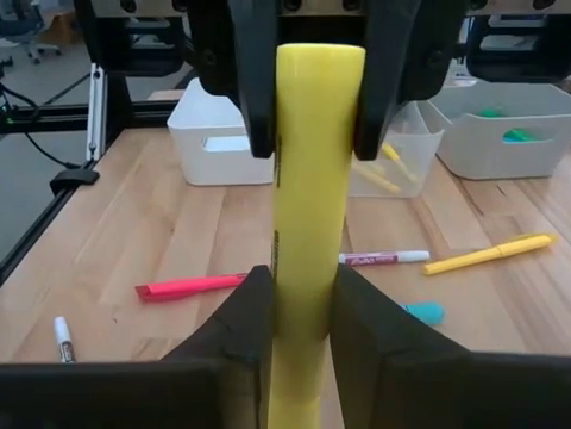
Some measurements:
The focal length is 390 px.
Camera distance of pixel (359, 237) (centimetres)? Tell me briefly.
Somewhere near 39.3 cm.
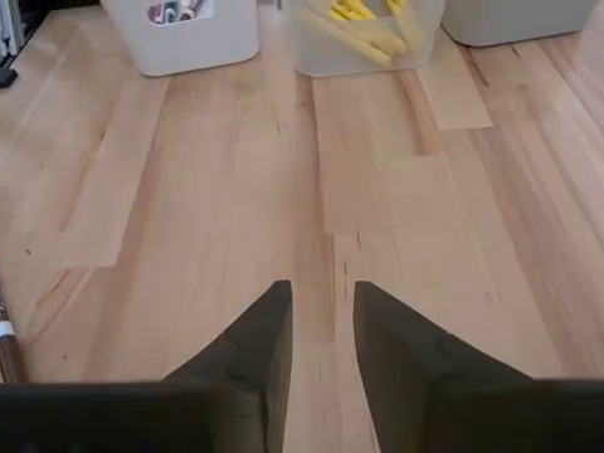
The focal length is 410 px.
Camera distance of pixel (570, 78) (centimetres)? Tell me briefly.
Somewhere near 34.1 cm.
